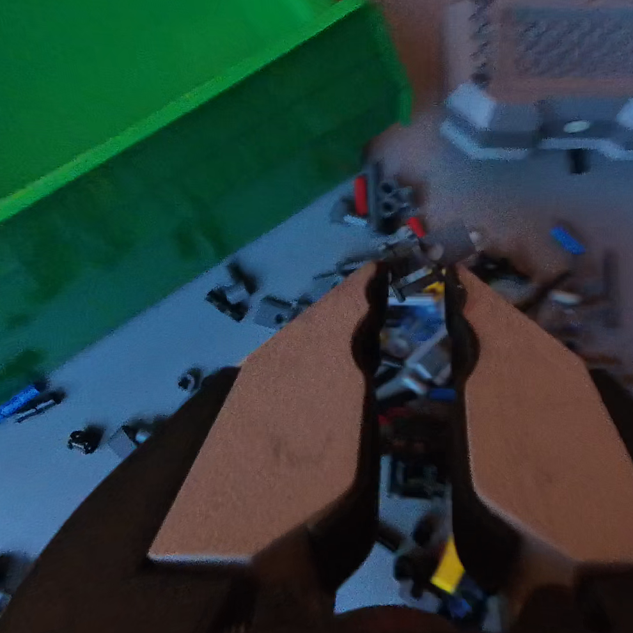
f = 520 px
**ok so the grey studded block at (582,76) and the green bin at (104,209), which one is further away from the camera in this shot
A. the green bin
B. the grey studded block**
B

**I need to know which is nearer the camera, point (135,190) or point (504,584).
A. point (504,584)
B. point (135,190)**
A

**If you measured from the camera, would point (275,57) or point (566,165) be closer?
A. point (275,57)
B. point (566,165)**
A

